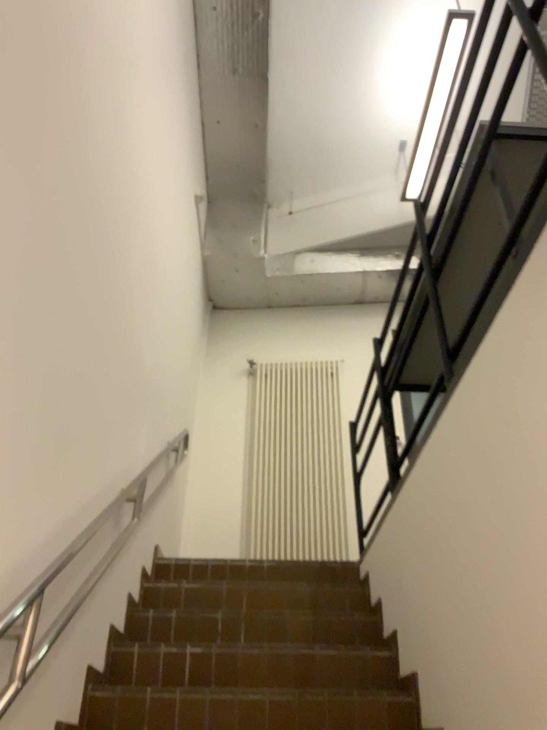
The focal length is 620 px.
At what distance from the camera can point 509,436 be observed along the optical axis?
1.48 m

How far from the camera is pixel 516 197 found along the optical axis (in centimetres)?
211

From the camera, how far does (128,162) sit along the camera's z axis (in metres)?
2.53

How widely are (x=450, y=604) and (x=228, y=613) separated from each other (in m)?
1.51

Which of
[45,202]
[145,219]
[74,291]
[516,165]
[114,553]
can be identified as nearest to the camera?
[45,202]

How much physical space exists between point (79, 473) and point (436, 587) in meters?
1.22

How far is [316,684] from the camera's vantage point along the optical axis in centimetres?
237

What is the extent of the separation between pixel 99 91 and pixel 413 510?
6.21 feet

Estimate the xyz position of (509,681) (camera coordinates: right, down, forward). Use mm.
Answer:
(546, 743, 1415)

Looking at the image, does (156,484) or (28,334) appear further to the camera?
(156,484)

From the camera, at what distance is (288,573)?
3.56m

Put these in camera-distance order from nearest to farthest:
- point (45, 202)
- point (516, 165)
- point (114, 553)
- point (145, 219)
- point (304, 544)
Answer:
point (45, 202)
point (516, 165)
point (114, 553)
point (145, 219)
point (304, 544)

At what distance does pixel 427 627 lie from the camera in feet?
6.85

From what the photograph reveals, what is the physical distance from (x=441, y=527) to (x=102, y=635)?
4.43 ft

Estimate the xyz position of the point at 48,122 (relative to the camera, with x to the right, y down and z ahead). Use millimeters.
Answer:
(-584, -613, 1608)

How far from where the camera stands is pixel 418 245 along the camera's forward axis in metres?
2.53

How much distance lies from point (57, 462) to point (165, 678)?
1167 millimetres

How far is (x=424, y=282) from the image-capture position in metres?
2.57

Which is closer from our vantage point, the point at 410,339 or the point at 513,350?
the point at 513,350

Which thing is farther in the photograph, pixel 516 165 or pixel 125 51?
pixel 125 51

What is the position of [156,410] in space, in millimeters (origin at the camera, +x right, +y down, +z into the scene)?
(-631, 289, 3365)

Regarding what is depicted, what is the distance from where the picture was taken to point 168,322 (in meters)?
3.70

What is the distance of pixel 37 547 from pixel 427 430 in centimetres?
143
